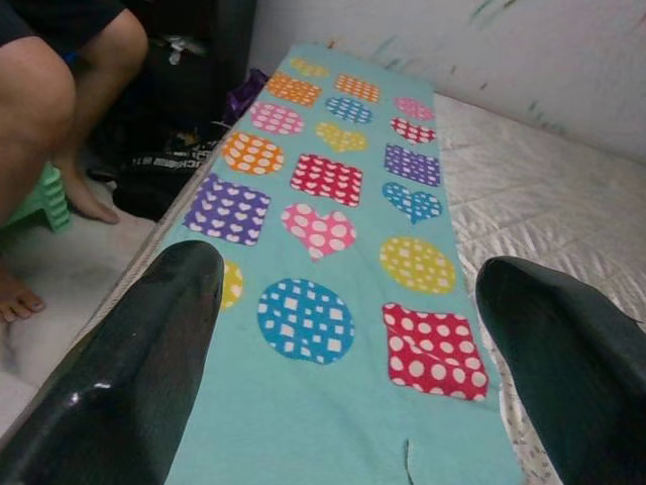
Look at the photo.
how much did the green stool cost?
can't tell from the photo
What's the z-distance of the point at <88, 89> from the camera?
88.5 cm, roughly.
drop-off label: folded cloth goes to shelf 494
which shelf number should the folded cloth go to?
shelf 494
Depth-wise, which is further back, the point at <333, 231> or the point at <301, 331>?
I'd go with the point at <333, 231>.
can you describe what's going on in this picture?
a long turquoise cloth with colorful hearts, ovals and rectangles is spread over a pale quilted surface next to a marked-up white wall. two dark gripper fingers reach in from the bottom corners. on the left you can see someone's bare legs and feet, a bit of a green stool and some dark bags or other items.
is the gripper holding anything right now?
no, it looks empty
